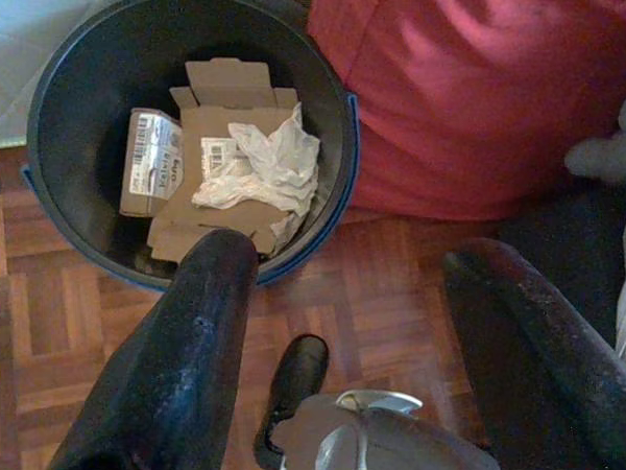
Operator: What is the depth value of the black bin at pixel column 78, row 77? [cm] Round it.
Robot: It's about 43 centimeters away.
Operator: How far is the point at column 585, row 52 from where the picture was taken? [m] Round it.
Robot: Somewhere near 0.33 meters.
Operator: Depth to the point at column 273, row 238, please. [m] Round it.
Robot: Depth: 0.49 meters.
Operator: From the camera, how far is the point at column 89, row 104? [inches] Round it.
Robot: Somewhere near 18 inches.
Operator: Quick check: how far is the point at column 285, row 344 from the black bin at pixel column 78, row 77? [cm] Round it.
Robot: It comes to 44 centimeters.
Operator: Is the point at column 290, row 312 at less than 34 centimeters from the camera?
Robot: No
